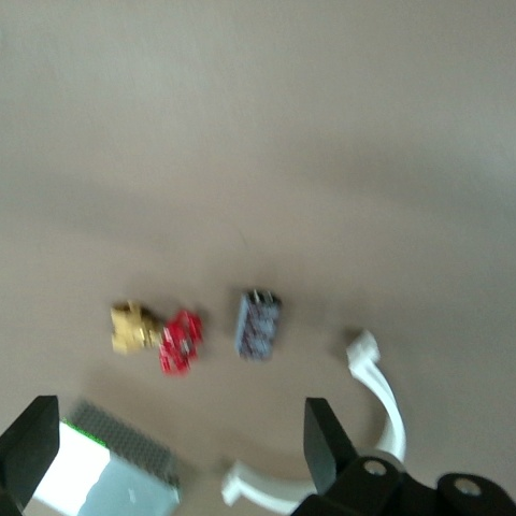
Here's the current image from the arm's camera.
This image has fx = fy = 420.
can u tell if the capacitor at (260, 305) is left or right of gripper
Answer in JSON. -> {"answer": "right"}
